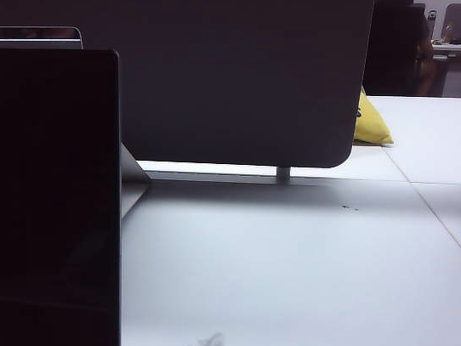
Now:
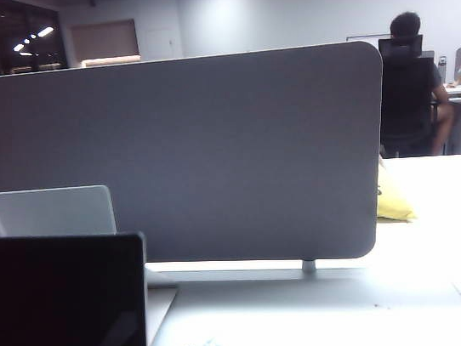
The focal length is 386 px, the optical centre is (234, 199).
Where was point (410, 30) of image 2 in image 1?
out of view
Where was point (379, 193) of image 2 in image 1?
[359, 115]
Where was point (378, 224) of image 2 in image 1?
[354, 145]
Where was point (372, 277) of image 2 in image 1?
[344, 186]
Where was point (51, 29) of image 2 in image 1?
out of view
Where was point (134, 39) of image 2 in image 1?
out of view
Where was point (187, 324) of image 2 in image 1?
[159, 212]
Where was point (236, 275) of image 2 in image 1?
[210, 177]
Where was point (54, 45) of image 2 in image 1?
out of view
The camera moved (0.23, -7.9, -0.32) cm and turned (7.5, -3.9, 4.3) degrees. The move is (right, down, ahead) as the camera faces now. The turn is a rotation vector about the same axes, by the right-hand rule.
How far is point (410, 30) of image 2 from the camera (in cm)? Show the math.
In image 1: out of view, so can't triangulate
Estimated depth ≈ 256.7 cm
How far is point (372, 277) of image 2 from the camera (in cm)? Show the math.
In image 1: (344, 186)
Lens distortion: small
With the camera's turn undone = (344, 186) rotated by (-7.5, 3.9, -4.3) degrees = (374, 227)
Parallax in y = 227 − 277 = -50 px
Pixels from centre = 227 − 199 = 28 px
Depth = (focal length × move down − pixels from centre × move ahead) / parallax = (386 × (-7.9) − 28 × (-0.32)) / (-50) = (-3049.4 − (-8.96)) / (-50) = -3040.44 / (-50) = 60.8 cm
